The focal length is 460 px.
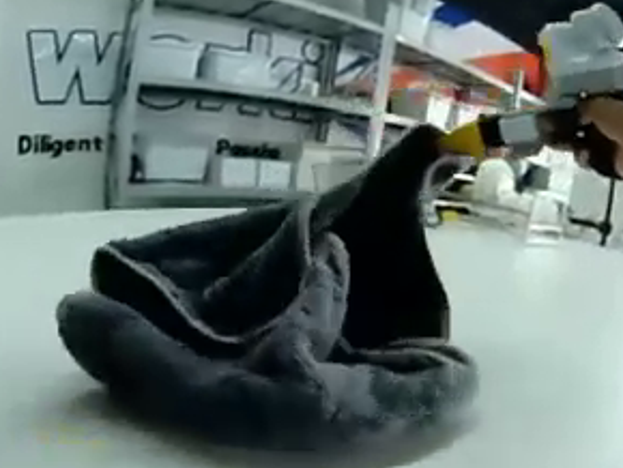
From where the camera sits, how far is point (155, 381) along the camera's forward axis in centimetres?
25.6

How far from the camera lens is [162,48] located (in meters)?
2.31

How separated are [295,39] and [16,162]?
203.5 cm

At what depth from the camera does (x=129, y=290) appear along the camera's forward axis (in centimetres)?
29.5

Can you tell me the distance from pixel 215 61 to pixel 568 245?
6.870 ft

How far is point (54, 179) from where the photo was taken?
239.4cm

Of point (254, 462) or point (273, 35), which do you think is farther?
point (273, 35)

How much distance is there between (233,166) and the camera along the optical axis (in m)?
2.66

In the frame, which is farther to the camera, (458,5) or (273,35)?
(458,5)

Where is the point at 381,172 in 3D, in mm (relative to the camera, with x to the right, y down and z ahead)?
(57, -51, 372)

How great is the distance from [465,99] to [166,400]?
14.519 ft

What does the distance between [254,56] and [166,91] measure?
23.12 inches

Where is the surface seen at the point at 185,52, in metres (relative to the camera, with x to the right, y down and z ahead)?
(-0.721, -1.047, 2.391)

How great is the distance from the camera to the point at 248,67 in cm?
261.5

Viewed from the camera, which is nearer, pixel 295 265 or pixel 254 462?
pixel 254 462

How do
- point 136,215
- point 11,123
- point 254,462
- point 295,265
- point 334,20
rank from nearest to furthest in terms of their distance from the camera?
point 254,462 < point 295,265 < point 136,215 < point 11,123 < point 334,20

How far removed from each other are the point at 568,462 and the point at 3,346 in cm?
45.9

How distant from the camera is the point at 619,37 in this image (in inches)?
10.96

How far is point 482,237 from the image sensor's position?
4.395 ft

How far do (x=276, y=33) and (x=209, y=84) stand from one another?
1.03 m

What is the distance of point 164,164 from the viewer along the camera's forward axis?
8.122 feet

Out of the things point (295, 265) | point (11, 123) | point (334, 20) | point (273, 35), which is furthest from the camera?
point (273, 35)

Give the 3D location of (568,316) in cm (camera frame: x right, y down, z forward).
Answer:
(38.3, 11.3, 59.7)
